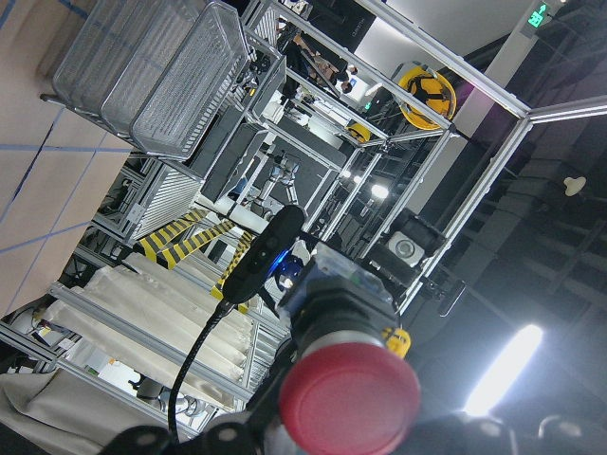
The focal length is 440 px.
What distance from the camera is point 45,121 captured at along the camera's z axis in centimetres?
75.0

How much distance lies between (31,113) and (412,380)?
2.558 ft

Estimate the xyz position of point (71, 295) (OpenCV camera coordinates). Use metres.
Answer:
(-0.715, 0.201, 1.339)

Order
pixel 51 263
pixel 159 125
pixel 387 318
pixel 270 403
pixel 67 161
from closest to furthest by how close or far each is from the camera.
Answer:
pixel 270 403, pixel 387 318, pixel 159 125, pixel 67 161, pixel 51 263

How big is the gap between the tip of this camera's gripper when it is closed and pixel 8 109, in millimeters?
698

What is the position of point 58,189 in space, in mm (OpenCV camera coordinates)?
(-540, -88, 957)

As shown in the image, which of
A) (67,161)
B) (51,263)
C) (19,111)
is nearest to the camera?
(19,111)

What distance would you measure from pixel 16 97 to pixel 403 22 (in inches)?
36.81

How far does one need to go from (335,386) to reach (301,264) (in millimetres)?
198

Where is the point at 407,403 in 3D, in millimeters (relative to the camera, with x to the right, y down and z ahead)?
(27, 46, 117)

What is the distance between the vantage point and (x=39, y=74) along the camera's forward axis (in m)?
0.661

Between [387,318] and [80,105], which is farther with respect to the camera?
[80,105]

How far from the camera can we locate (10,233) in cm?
87.2

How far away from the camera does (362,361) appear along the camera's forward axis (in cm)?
12.2

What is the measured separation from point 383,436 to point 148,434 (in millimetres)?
56

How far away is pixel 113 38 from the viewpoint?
0.729m

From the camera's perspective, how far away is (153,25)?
70.5cm

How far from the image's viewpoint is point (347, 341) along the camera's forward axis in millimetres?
133

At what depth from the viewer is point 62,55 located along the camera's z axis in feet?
2.249

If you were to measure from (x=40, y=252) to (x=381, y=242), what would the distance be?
3.572 feet

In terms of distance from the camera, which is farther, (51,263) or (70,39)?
(51,263)

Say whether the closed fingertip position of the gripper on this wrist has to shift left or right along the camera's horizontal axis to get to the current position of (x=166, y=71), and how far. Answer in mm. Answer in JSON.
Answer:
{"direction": "left", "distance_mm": 224}

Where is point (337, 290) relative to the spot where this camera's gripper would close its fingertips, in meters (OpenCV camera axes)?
(0.001, -0.032, 0.026)

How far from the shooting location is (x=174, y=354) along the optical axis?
140.5 centimetres

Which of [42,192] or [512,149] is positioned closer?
[42,192]

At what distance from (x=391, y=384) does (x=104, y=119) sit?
2.332 ft

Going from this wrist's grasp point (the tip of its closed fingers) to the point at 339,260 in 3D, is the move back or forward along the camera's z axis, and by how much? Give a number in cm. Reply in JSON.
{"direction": "forward", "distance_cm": 5.1}
